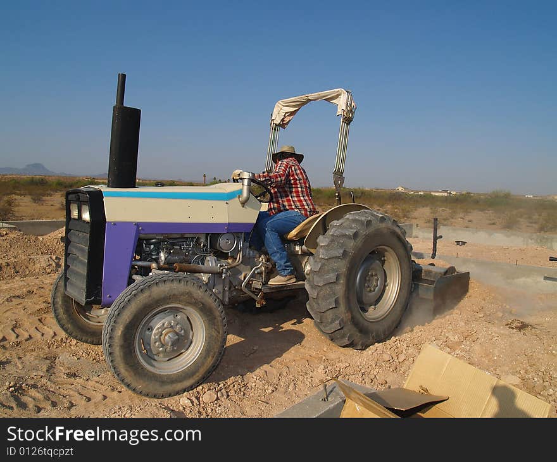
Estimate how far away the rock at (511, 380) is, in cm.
352.8
